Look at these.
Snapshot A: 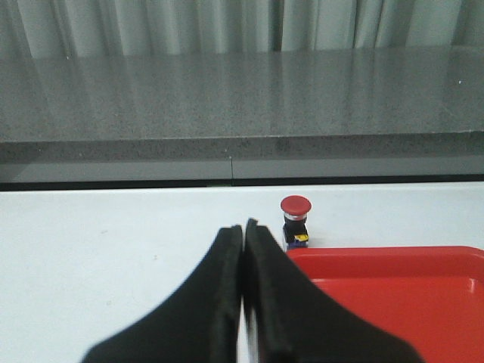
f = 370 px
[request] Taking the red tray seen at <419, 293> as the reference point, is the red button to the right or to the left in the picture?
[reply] Left
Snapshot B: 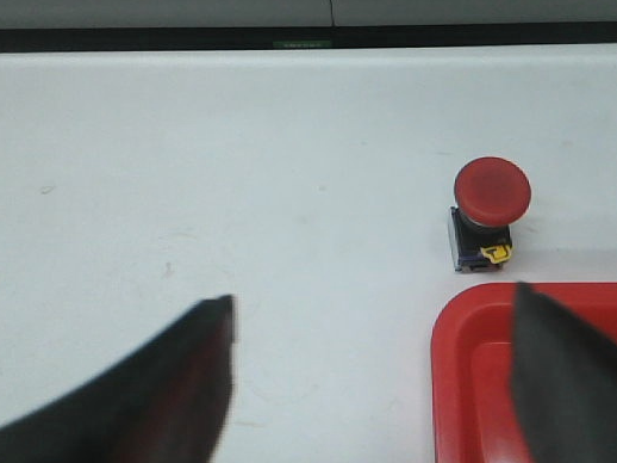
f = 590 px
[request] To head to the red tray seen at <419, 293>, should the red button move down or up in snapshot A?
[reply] Down
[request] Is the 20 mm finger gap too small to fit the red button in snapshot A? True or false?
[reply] True
